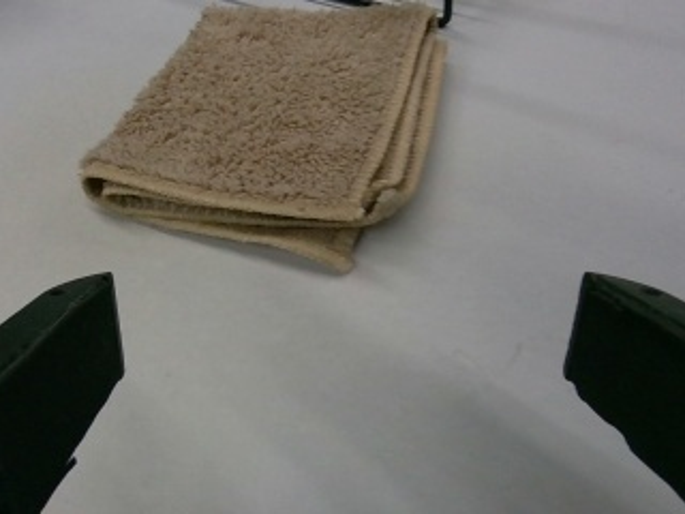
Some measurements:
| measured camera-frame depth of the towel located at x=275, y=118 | 18.5 cm |
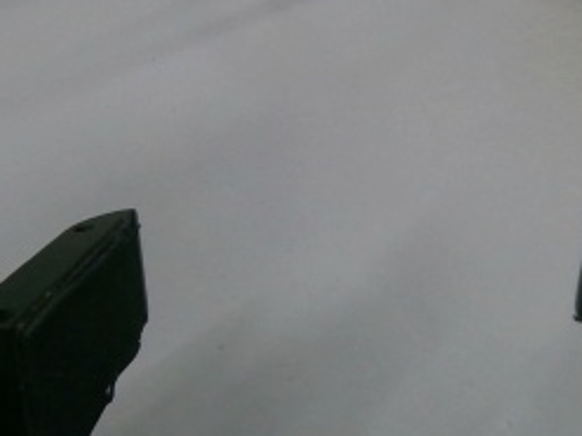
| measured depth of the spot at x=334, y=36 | 20.6 cm |
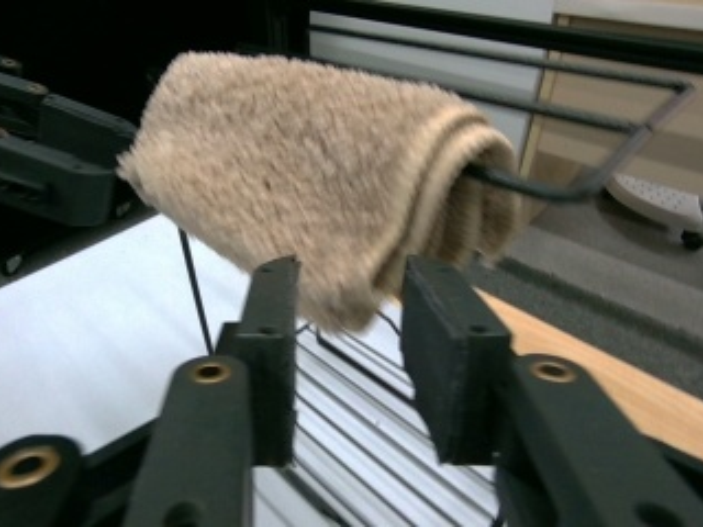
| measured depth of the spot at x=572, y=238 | 161.1 cm |
